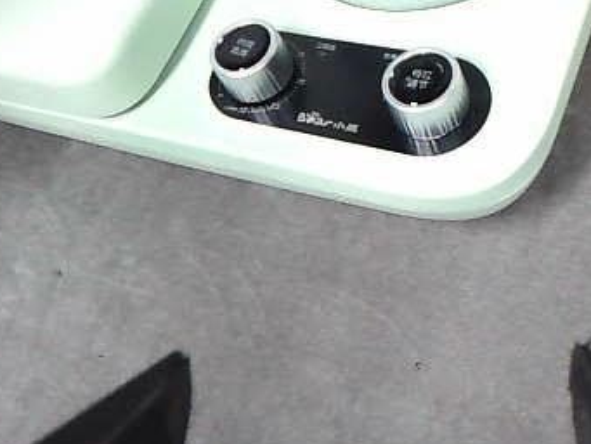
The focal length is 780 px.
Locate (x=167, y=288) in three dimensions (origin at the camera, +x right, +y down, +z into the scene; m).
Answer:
(-0.062, 0.033, 0.394)

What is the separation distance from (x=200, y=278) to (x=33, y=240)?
4.15 inches

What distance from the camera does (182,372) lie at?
123mm

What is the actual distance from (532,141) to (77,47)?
209mm

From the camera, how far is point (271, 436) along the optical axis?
1.119 feet

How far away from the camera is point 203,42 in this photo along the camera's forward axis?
38.6cm

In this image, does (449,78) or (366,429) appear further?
(366,429)

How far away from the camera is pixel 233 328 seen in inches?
14.60

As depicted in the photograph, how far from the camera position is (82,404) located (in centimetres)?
38.0

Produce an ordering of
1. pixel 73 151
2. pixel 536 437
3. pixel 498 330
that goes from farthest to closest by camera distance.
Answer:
pixel 73 151 > pixel 498 330 > pixel 536 437

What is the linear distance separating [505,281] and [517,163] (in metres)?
0.06

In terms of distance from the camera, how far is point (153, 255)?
1.330 ft

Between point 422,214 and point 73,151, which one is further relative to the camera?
point 73,151

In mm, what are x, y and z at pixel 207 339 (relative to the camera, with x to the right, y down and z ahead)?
(-41, 54, 373)

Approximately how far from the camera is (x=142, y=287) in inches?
15.71

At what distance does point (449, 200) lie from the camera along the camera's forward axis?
30.5cm

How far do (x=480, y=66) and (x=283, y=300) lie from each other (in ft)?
0.46

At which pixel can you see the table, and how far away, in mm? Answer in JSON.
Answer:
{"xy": [380, 349], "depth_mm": 341}
